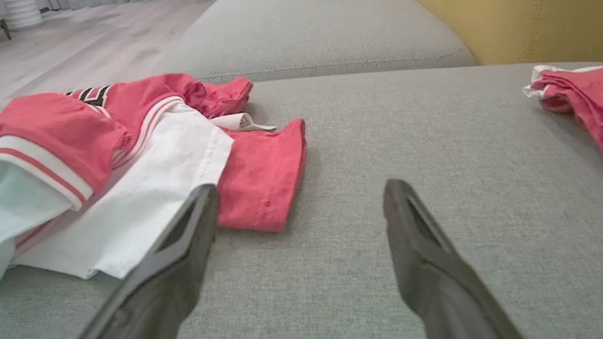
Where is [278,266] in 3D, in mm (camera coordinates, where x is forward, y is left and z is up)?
(215, 12, -51)

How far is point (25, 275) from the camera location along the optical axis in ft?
0.738

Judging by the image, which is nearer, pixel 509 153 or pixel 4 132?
pixel 4 132

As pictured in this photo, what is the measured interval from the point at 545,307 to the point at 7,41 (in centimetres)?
333.9

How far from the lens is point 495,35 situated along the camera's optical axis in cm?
62.4

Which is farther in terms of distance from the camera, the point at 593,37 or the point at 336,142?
the point at 593,37

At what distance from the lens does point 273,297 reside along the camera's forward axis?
20.1cm

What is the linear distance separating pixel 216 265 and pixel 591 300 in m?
0.183

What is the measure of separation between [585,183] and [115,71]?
6.313 feet

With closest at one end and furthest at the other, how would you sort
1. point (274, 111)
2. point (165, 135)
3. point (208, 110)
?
point (165, 135)
point (208, 110)
point (274, 111)

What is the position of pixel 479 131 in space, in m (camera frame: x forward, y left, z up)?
(0.308, -0.134, 0.029)

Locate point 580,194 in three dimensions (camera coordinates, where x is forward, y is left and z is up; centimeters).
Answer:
(24.3, -16.6, -1.5)

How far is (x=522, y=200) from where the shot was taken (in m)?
0.242

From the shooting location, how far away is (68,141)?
0.239 metres

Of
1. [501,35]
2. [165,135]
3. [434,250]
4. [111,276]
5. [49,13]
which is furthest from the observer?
[49,13]

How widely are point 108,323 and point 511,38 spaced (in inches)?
26.05

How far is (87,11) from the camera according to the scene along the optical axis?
3.340 meters

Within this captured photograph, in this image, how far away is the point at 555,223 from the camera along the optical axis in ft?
0.739

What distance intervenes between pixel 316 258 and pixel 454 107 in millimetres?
205

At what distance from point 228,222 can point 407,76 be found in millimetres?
293

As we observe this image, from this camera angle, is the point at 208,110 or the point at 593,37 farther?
the point at 593,37

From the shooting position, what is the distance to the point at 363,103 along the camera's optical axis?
0.367 meters

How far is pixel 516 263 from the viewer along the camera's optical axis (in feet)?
0.677
